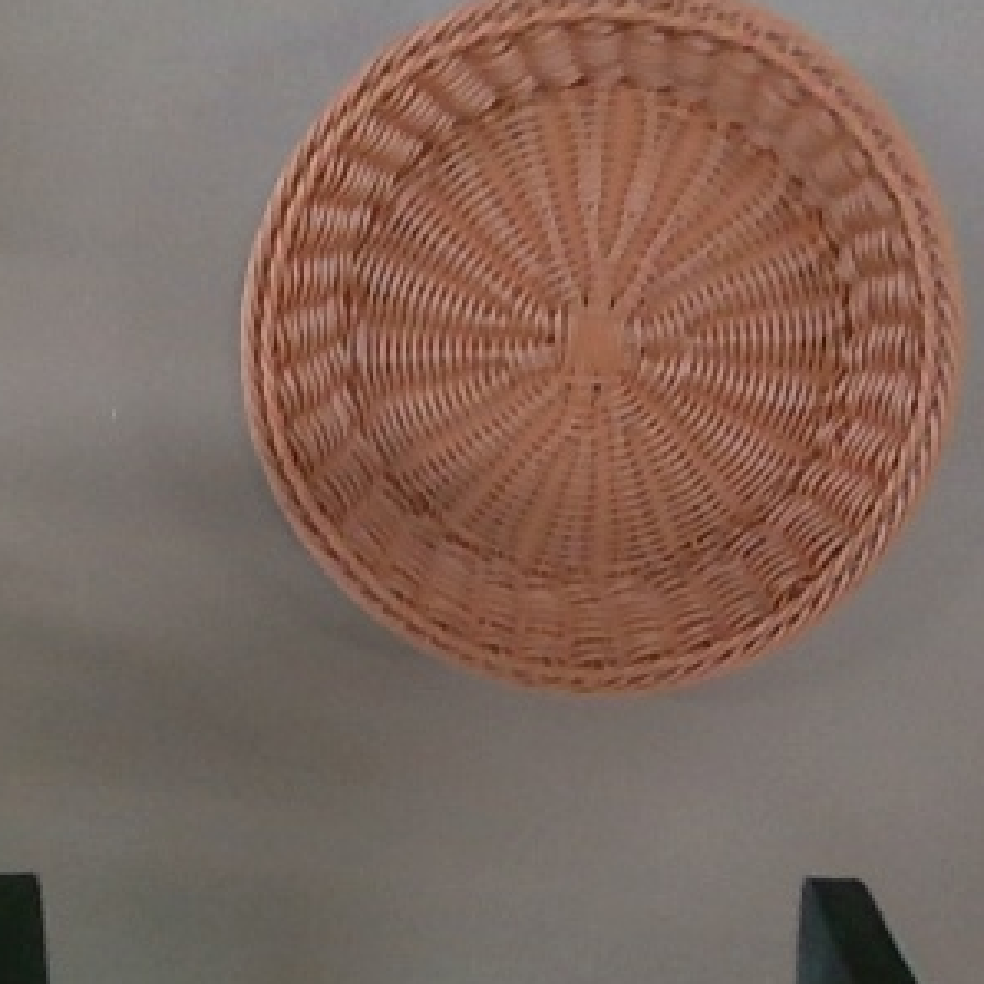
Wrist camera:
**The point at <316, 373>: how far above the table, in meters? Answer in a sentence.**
It's 0.030 metres up.

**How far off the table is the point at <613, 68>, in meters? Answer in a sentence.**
It's 0.022 metres up.

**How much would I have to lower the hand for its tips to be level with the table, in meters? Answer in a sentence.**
The tips are 0.426 metres up.

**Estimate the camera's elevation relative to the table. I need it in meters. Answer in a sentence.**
It's 0.574 metres up.

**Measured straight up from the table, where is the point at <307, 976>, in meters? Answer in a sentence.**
It's 0.000 metres up.

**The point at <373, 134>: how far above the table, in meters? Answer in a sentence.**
It's 0.043 metres up.

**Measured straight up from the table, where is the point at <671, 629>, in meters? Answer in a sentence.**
It's 0.036 metres up.

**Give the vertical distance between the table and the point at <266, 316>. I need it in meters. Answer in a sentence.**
Its height is 0.055 metres.

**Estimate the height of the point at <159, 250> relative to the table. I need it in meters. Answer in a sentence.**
It's 0.000 metres up.

